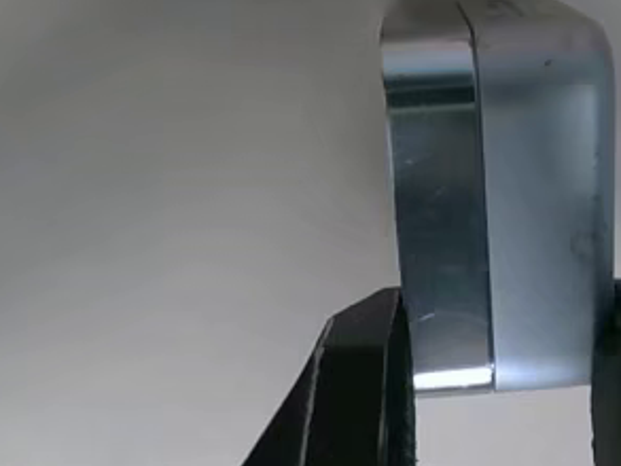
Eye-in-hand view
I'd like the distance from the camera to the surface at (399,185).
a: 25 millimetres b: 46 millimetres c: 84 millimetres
c: 84 millimetres

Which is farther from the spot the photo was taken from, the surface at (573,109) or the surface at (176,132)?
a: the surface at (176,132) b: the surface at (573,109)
a: the surface at (176,132)

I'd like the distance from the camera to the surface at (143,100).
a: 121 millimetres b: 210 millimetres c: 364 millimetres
a: 121 millimetres

